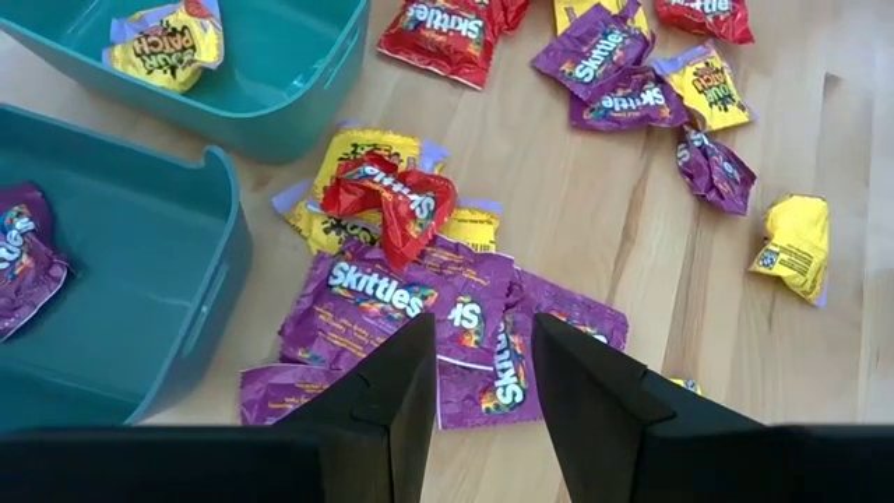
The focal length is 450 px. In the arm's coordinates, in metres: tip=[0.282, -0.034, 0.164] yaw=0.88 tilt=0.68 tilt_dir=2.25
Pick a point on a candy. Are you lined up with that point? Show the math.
Candy: at (792, 257)
Spot straight below the gripper: (423, 376)
Gap right in the picture ≈ 0.245 m
Gap up in the picture ≈ 0.078 m
Picture right, in the arm's axes = (cos(yaw), sin(yaw)) = (cos(0.88), sin(0.88)) = (0.637, 0.771)
Picture up, in the arm's axes = (-sin(yaw), cos(yaw)) = (-0.771, 0.637)
Move = gap right * picture right + gap up * picture up = 0.245 * (0.637, 0.771) + 0.078 * (-0.771, 0.637) = (0.096, 0.239) m
Goal = tip + move = (0.282, -0.034) + (0.096, 0.239) = (0.378, 0.205) m
Length of the move = sqrt(0.096^2 + 0.239^2) = 0.258 m
Lined up (within 0.02 m)? 0.258 >= 0.02, so no
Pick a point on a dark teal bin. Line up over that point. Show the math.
Dark teal bin: at (296, 42)
Spot straight below the gripper: (423, 376)
Gap right in the picture ≈ -0.096 m
Gap up in the picture ≈ 0.227 m
Picture right, in the arm's axes = (cos(yaw), sin(yaw)) = (cos(0.88), sin(0.88)) = (0.637, 0.771)
Picture up, in the arm's axes = (-sin(yaw), cos(yaw)) = (-0.771, 0.637)
Move = gap right * picture right + gap up * picture up = -0.096 * (0.637, 0.771) + 0.227 * (-0.771, 0.637) = (-0.236, 0.071) m
Goal = tip + move = (0.282, -0.034) + (-0.236, 0.071) = (0.046, 0.037) m
Length of the move = sqrt((-0.236)^2 + 0.071^2) = 0.246 m
Already lined up (within 0.02 m)? 0.246 >= 0.02, so no
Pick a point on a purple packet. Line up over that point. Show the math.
Purple packet: at (718, 176)
Spot straight below the gripper: (423, 376)
Gap right in the picture ≈ 0.207 m
Gap up in the picture ≈ 0.139 m
Picture right, in the arm's axes = (cos(yaw), sin(yaw)) = (cos(0.88), sin(0.88)) = (0.637, 0.771)
Picture up, in the arm's axes = (-sin(yaw), cos(yaw)) = (-0.771, 0.637)
Move = gap right * picture right + gap up * picture up = 0.207 * (0.637, 0.771) + 0.139 * (-0.771, 0.637) = (0.025, 0.248) m
Goal = tip + move = (0.282, -0.034) + (0.025, 0.248) = (0.307, 0.214) m
Length of the move = sqrt(0.025^2 + 0.248^2) = 0.249 m
Already lined up (within 0.02 m)? 0.249 >= 0.02, so no
